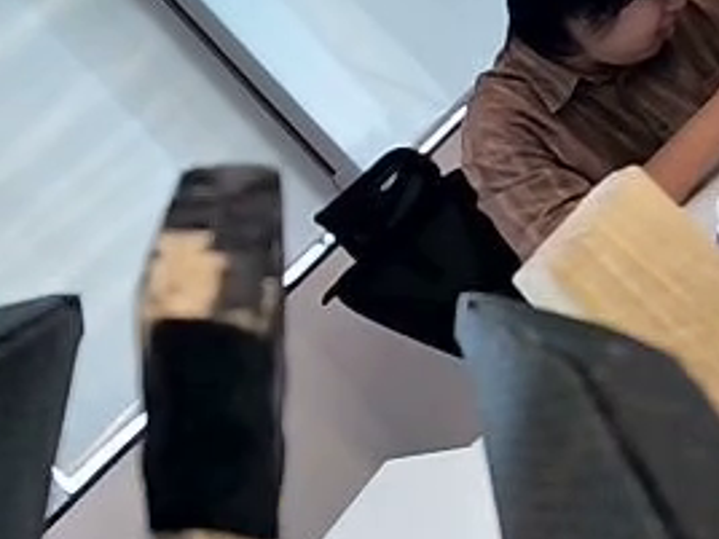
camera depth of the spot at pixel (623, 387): 8cm.
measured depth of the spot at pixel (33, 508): 8cm.
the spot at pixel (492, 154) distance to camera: 113cm.
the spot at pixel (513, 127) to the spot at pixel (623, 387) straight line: 110cm.
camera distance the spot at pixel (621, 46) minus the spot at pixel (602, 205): 89cm.
